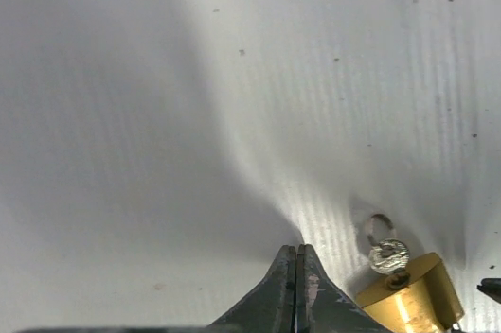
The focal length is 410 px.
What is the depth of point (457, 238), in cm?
16.6
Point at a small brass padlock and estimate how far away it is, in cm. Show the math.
Pixel: (411, 301)
Opposite edges: (370, 260), (457, 325)
Size in pixels = √((457 − 370)² + (325 − 260)²) = 109 px
Physical size ≈ 4.2 cm
Depth = focal length × physical size ÷ size in pixels = 410 × 4.2 ÷ 109 = 15.8 cm
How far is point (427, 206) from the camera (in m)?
0.159
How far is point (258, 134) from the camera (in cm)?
13.6
